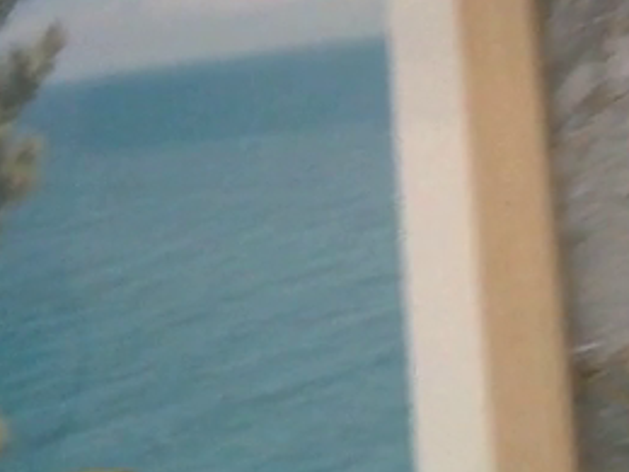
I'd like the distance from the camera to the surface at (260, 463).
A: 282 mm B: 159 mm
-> A
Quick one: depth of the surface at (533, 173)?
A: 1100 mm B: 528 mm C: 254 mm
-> C
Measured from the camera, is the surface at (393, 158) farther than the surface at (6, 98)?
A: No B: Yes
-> A
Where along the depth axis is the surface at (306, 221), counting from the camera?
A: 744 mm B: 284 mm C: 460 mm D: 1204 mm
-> B
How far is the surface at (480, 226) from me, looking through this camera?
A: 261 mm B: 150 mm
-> A
